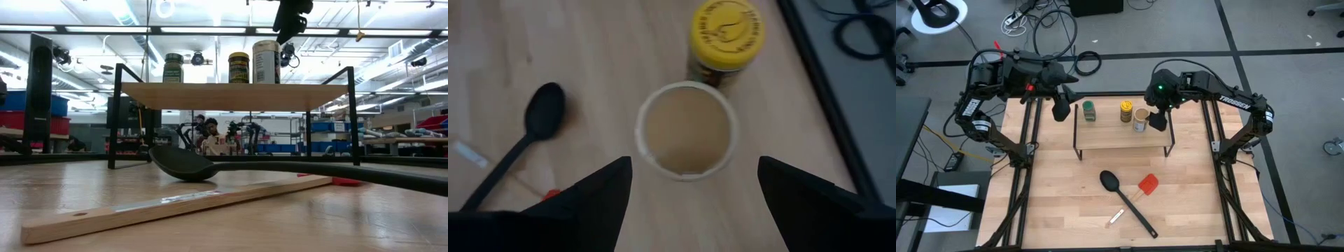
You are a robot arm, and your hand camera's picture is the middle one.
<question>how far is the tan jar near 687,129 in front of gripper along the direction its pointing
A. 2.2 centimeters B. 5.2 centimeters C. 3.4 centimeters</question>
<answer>C. 3.4 centimeters</answer>
